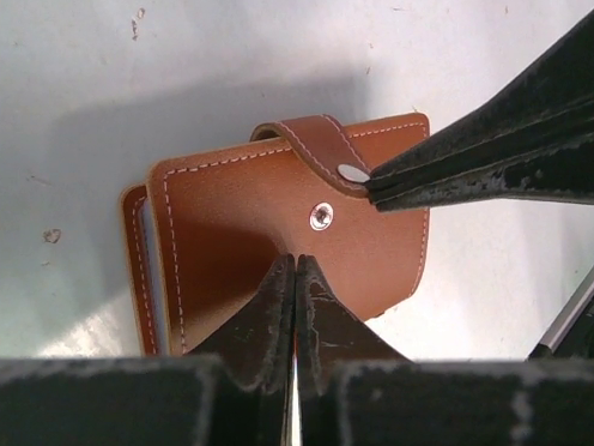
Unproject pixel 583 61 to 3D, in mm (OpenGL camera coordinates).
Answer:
(44, 25, -78)

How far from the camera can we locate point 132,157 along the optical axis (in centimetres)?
13.9

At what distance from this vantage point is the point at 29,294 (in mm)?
130

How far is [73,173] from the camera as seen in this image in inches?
5.11

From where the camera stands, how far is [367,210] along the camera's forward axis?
0.540 ft

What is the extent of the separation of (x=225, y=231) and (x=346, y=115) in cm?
7.5

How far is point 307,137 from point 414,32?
0.289 ft

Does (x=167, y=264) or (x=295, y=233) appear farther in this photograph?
(x=295, y=233)

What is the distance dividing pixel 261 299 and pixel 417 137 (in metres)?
0.096

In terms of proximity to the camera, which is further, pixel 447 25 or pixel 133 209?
pixel 447 25

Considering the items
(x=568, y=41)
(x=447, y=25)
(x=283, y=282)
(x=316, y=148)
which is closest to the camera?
(x=568, y=41)

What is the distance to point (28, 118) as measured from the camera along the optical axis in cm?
12.0

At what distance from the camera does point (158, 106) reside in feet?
0.458

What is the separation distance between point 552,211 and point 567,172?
25.6 cm

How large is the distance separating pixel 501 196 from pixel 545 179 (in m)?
0.010

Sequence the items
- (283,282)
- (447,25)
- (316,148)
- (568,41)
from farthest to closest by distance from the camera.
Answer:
(447,25) → (316,148) → (283,282) → (568,41)

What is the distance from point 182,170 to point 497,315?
0.238 m

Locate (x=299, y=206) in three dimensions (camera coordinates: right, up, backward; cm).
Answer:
(0.1, 0.5, -14.8)

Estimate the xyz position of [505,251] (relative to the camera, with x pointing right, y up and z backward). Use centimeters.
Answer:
(11.8, -1.6, -28.9)

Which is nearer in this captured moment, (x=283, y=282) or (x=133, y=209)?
(x=283, y=282)

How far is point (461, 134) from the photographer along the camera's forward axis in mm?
100

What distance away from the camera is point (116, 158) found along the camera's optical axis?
136 millimetres

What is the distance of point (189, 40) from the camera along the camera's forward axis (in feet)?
0.461
